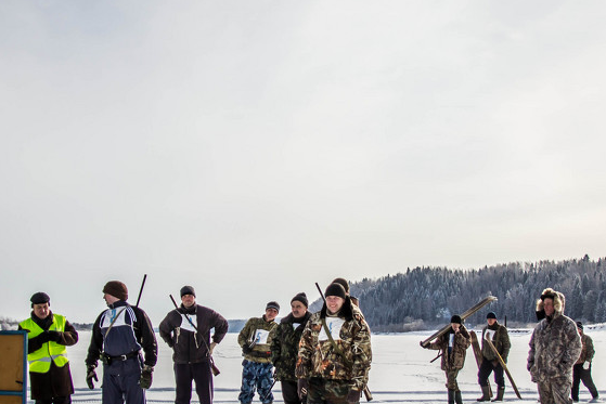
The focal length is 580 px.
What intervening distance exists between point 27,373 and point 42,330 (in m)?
0.59

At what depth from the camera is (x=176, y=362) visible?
8.22 m

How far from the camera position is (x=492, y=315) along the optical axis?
12614 mm

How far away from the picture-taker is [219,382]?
51.1ft

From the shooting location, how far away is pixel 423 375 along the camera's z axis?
58.9 ft

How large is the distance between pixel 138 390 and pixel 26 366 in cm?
155

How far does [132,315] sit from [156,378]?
10.6 meters

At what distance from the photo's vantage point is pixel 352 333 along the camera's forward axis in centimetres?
507

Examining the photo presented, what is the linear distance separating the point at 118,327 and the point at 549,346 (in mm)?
5141

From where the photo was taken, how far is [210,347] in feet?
27.2

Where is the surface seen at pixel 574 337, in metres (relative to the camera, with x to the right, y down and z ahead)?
(3.34, 1.70, 6.92)

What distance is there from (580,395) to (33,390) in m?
11.1

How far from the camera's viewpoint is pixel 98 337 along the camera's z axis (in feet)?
20.1

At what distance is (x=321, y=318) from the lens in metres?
5.28

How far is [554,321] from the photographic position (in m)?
7.18

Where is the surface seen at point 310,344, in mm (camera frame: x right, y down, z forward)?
(70, 1312, 5115)

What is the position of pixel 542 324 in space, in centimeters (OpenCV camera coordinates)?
(311, 162, 732)
